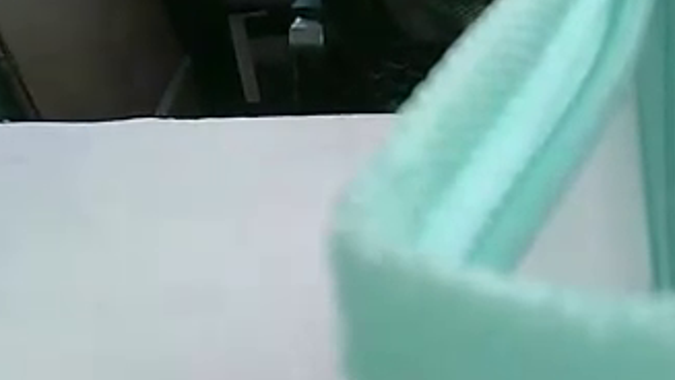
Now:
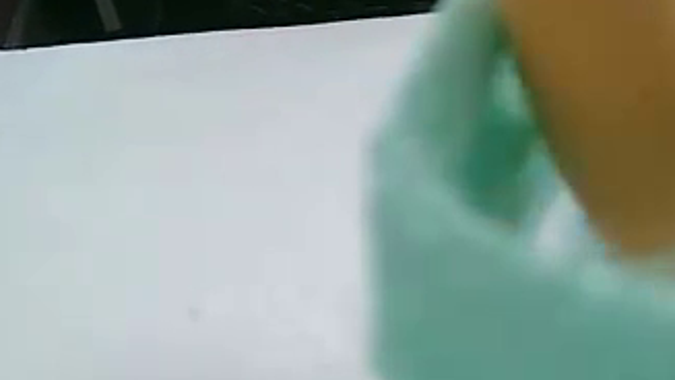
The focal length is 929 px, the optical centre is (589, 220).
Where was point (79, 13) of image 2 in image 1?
[226, 87]
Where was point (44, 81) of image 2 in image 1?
[215, 152]
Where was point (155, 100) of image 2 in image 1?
[313, 176]
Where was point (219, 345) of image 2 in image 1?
out of view
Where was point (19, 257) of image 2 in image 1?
[182, 314]
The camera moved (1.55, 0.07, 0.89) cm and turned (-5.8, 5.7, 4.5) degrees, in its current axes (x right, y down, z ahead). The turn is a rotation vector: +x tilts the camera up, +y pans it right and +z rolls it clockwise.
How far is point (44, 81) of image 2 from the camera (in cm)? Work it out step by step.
In image 1: (215, 152)
Lens distortion: small
Corrected for the turn = (215, 152) rotated by (5.8, -5.7, -4.5) degrees = (89, 86)
Disparity in x = 89 - 44 = 45 px
Pixels from centre = 89 - 589 = -500 px
Depth = (focal length * move right - pixels from centre * move ahead) / disparity = (929 * 1.55 - (-500) * 0.89) / 45 = (1439.95 - (-445)) / 45 = 1884.95 / 45 = 41.9 cm
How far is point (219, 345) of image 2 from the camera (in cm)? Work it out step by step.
In image 1: out of view, so can't triangulate
Depth by eye ~ 31.7 cm
